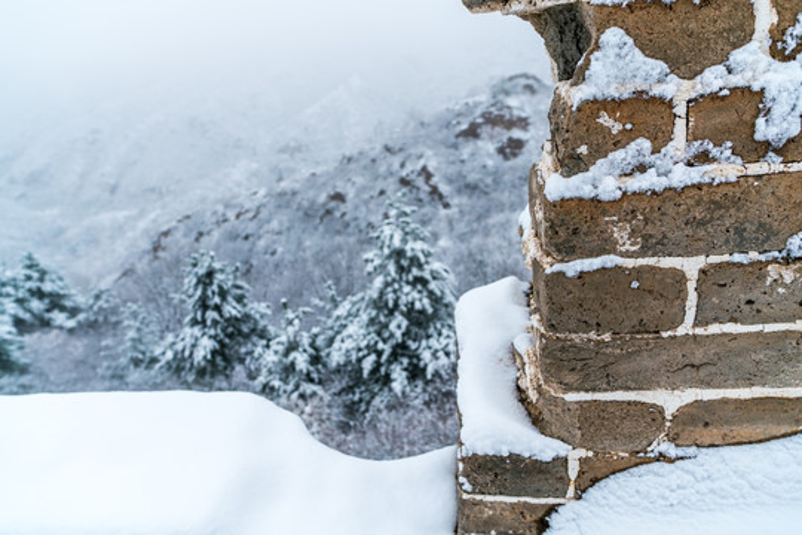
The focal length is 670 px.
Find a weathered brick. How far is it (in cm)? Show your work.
Position in the image: (611, 300)
Endpoints: (535, 300), (686, 297)
Apparent size = √((686 − 535)² + (300 − 297)²) = 151 px
Physical size ≈ 19.0 cm
Distance = focal length × physical size / apparent size = 670 × 19.0 / 151 = 84.3 cm
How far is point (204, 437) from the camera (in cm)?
108.5
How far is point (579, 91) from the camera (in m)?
0.771
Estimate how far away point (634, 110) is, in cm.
77.1
